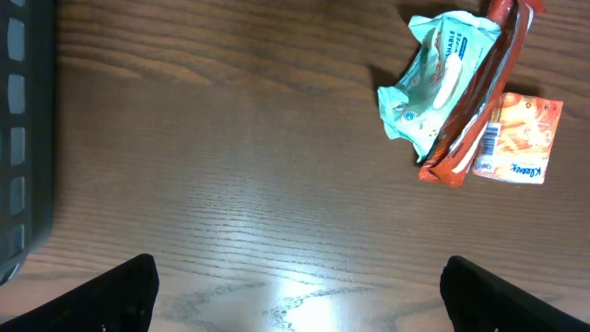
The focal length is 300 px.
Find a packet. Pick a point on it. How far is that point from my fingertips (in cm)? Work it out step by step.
Where the fingertips would meet: pixel (294, 272), depth ≈ 9.5 cm
Packet: pixel (517, 139), depth ≈ 25.1 cm
Ahead = object depth − fingertip depth = 25.1 − 9.5 = 15.6 cm
Right of the fingertips ≈ 18.7 cm
Down from the fingertips ≈ -5.7 cm
Distance = √(ahead² + right² + down²) = √(15.6² + 18.7² + (-5.7)²) = 25.0 cm
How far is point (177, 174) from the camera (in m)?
0.274
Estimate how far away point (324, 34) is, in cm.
26.4
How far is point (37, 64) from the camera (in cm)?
23.9
